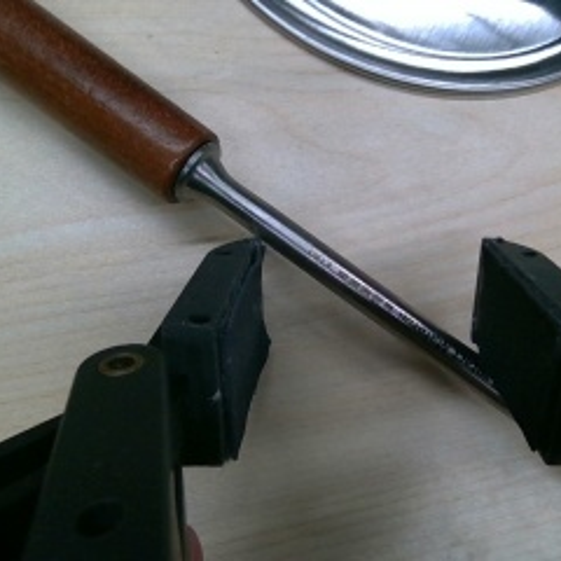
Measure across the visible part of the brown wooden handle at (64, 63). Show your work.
Actual span: about 1.6 cm
Endpoints: (38, 99), (83, 39)
Apparent span = sqrt((83 - 38)^2 + (99 - 39)^2) = 75 px
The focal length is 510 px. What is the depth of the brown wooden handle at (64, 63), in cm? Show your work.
Distance = focal length * actual span / apparent span = 510 * 1.6 / 75 = 10.9 cm
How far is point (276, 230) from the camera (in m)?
0.098
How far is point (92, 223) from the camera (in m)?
0.111
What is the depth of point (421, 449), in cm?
11.2
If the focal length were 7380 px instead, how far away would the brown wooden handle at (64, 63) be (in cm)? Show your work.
Distance = focal length * actual span / apparent span = 7380 * 1.6 / 75 = 157.4 cm
